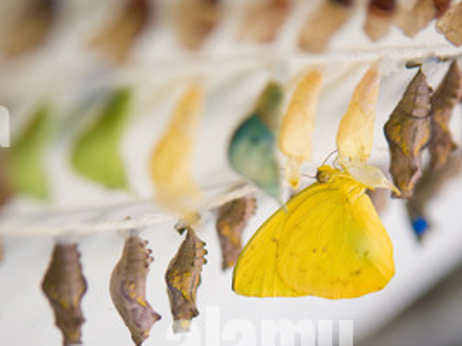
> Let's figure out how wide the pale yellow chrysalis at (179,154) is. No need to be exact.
1 centimetre
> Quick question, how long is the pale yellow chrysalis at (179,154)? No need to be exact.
3 centimetres
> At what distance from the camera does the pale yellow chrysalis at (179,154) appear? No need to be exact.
33 centimetres
